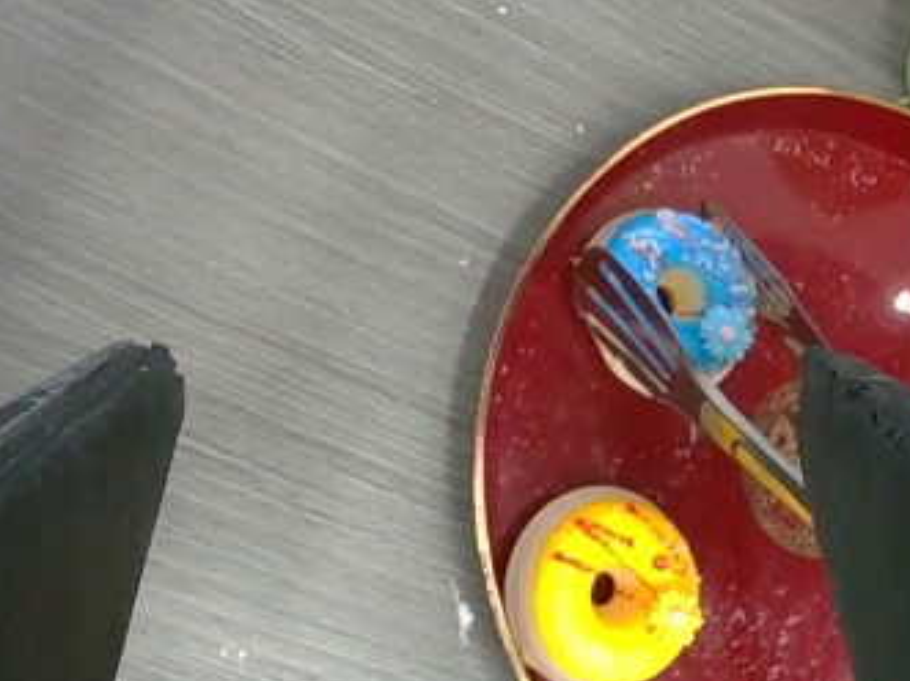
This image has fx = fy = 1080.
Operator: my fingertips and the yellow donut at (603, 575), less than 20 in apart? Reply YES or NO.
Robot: YES
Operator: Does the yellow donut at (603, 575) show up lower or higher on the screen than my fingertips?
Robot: lower
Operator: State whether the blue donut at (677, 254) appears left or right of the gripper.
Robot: right
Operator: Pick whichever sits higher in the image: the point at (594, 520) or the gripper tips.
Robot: the gripper tips
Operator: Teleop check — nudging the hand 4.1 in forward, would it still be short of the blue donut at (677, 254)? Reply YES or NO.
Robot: YES
